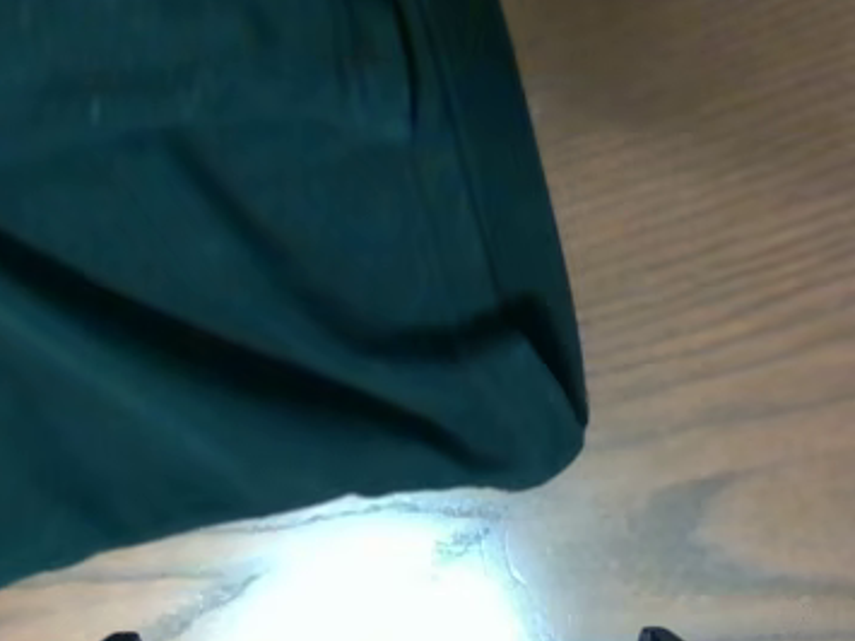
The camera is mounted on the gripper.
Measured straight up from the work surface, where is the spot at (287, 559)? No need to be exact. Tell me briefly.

Its height is 0 centimeters.

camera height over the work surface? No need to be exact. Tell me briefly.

The camera is at 26 centimeters.

